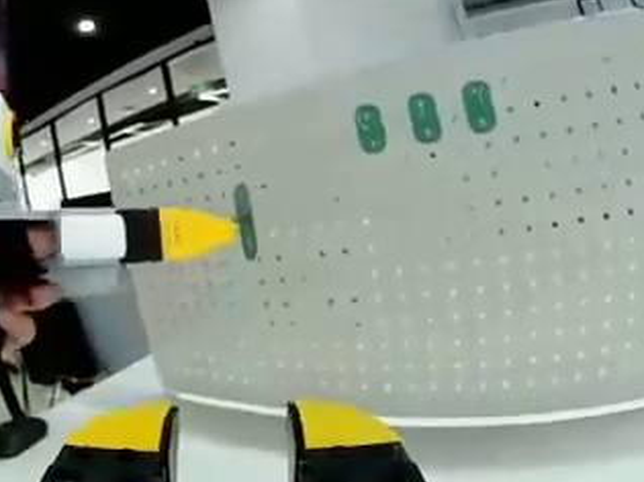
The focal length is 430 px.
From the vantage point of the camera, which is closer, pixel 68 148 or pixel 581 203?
pixel 581 203

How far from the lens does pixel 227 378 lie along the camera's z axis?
1.764 feet

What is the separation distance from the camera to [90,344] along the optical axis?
7.737 ft

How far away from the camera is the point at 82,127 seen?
442.9 cm

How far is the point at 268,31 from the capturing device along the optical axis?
266.0cm

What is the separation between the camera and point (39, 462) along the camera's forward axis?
40.9 cm

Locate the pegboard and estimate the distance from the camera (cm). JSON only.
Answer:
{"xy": [512, 250], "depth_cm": 36.8}

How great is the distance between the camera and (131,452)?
0.072 metres

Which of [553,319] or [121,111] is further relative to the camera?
[121,111]

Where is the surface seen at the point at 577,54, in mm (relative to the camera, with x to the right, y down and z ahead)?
(231, -150, 302)

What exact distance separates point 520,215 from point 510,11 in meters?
2.543

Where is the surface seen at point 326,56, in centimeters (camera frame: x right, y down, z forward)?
(6.3, -123.0, 272.0)

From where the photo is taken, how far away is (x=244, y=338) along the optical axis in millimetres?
508

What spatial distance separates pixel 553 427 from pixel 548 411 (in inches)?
0.76

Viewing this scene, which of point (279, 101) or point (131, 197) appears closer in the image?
point (279, 101)

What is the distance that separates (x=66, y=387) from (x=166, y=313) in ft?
7.447

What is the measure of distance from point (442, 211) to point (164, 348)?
0.420 m

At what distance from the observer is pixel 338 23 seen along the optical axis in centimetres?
266.9
